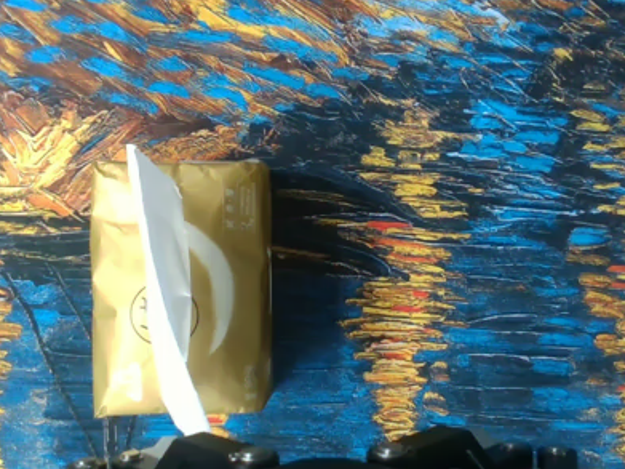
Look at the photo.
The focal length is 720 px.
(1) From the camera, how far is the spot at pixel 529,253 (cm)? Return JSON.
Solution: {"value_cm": 42.4}
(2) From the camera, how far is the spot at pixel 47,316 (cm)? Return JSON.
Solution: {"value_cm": 42.7}
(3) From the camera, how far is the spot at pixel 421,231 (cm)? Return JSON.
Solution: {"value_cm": 42.4}
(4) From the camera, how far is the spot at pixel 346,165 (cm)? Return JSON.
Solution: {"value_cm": 42.5}
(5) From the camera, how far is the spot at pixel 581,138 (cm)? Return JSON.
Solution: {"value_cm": 42.3}
